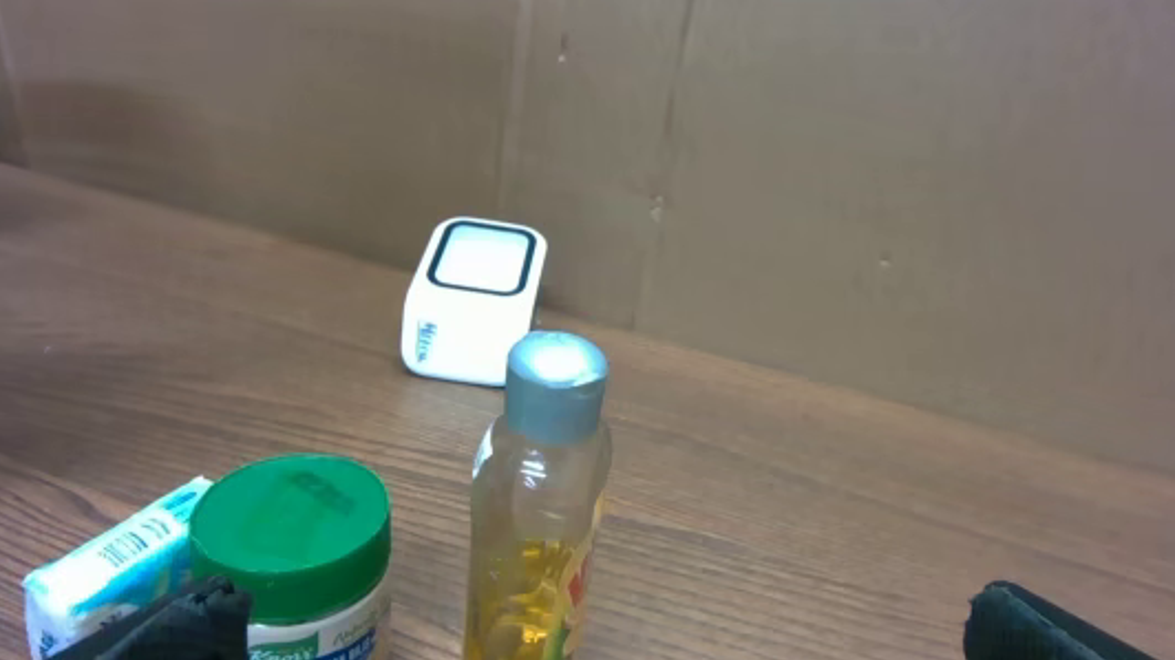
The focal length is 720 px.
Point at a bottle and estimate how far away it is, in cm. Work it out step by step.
Pixel: (546, 451)
Endpoints: (472, 536), (588, 554)
Size in pixels = sqrt((588 - 472)^2 + (554 - 536)^2) = 117 px
Actual size ≈ 3.8 cm
Depth = focal length * actual size / size in pixels = 720 * 3.8 / 117 = 23.4 cm
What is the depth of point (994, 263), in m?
0.552
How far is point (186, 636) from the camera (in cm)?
8.2
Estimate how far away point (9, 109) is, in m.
0.813
